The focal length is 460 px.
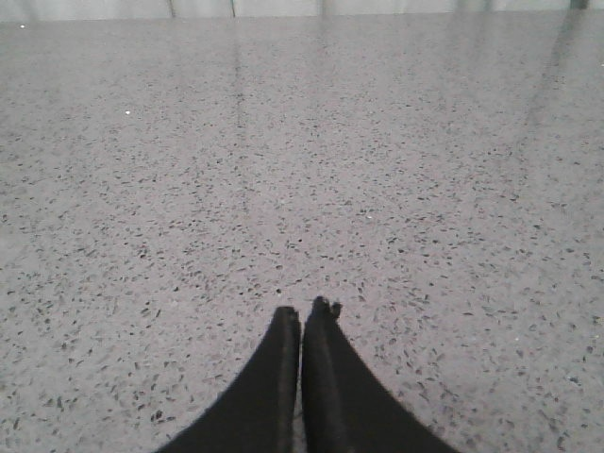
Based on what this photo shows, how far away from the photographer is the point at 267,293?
7.36 inches

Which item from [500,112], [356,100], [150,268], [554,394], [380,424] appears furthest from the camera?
[356,100]

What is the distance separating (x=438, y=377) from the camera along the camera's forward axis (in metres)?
0.155

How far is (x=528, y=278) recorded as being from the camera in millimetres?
191

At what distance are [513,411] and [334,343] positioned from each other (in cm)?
8.6

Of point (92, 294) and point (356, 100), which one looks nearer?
point (92, 294)

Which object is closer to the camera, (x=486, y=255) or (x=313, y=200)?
(x=486, y=255)

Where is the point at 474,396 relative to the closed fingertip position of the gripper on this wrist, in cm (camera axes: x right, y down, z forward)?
(5.5, 2.7, 3.3)

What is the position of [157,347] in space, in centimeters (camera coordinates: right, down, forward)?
(-5.2, 5.0, 16.7)

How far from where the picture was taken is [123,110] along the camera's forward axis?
1.114ft

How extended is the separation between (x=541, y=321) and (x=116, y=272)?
0.170 m

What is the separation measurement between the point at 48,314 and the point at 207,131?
16.1cm

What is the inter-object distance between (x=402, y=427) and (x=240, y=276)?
0.440ft

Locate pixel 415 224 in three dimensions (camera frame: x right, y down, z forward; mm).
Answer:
(54, 8, 222)

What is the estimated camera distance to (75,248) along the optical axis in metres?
0.212

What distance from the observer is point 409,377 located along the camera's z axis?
155 millimetres

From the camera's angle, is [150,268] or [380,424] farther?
[150,268]

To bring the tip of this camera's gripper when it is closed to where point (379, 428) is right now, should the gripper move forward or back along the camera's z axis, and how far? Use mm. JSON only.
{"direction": "back", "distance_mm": 49}

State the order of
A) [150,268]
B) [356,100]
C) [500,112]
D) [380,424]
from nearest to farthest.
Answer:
[380,424], [150,268], [500,112], [356,100]

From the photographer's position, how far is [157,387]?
0.154m

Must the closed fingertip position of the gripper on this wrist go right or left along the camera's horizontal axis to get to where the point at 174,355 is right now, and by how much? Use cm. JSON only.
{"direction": "left", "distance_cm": 4.5}

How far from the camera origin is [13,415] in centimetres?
14.7

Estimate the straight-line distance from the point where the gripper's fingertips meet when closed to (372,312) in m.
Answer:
0.067

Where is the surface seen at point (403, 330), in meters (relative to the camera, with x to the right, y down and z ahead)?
(0.037, 0.045, 0.171)

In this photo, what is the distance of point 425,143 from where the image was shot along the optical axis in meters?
0.288

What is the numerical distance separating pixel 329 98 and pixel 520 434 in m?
0.264

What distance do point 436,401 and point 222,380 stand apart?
6.9 cm
